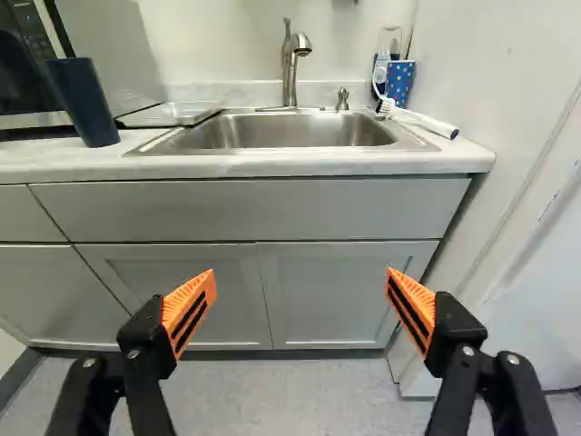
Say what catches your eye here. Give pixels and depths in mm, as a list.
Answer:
- spotted blue cup (400,83): 695 mm

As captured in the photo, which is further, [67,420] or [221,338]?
[221,338]

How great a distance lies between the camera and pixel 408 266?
0.563m

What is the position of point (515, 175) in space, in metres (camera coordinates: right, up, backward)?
(0.369, 0.088, -0.359)

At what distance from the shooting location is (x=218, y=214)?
46.8cm

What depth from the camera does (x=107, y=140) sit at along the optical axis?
48.5 cm

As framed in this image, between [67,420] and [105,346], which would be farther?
[105,346]

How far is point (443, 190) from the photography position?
438 millimetres

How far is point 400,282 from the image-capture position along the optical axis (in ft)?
0.506

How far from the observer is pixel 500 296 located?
0.393 metres

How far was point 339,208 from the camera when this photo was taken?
0.458 m

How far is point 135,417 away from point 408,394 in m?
0.909

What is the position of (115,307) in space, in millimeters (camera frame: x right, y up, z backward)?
(-544, -238, -641)

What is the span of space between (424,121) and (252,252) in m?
0.548

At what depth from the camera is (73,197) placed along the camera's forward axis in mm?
448

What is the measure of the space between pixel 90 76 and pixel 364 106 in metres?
0.808

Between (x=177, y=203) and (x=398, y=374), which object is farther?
(x=398, y=374)

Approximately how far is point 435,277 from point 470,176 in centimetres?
28.0
